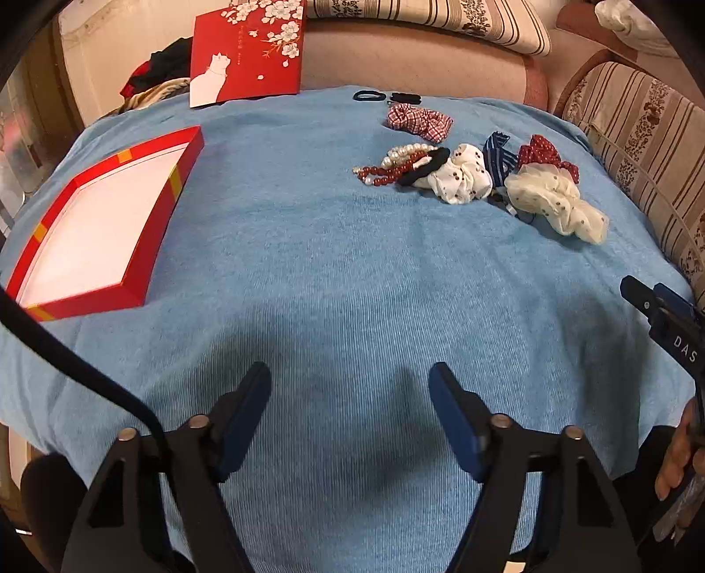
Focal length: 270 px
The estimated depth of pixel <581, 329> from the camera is 150 mm.
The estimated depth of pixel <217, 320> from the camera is 148 mm.
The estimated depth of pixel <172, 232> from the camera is 191 mm.
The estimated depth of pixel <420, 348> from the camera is 144 mm.
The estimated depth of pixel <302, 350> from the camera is 142 mm.
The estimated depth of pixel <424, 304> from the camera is 161 mm.
